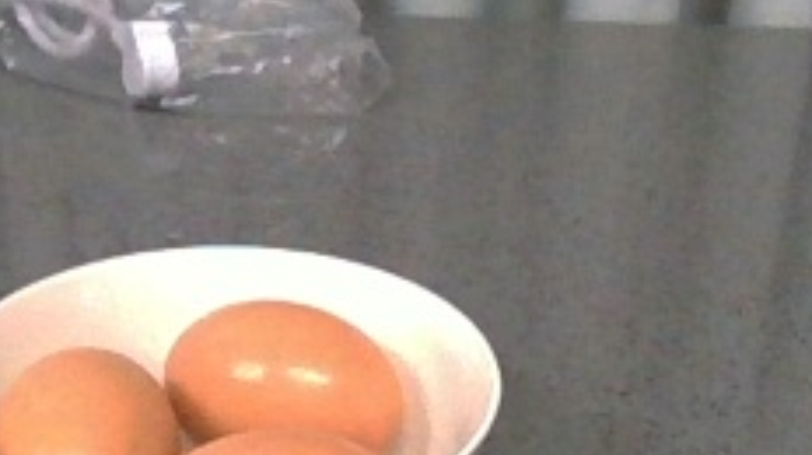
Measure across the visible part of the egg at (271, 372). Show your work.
True size ≈ 5.6 cm
Opposite edges: (167, 360), (407, 388)
Size in pixels = sqrt((407 - 167)^2 + (388 - 360)^2) = 242 px
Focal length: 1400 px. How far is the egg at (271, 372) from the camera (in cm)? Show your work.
Depth = focal length * true size / size in pixels = 1400 * 5.6 / 242 = 32.4 cm
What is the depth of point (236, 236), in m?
0.47
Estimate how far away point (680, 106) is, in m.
0.59
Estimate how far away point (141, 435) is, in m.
0.29
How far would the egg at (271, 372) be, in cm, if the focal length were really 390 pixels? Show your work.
Depth = focal length * true size / size in pixels = 390 * 5.6 / 242 = 9.0 cm
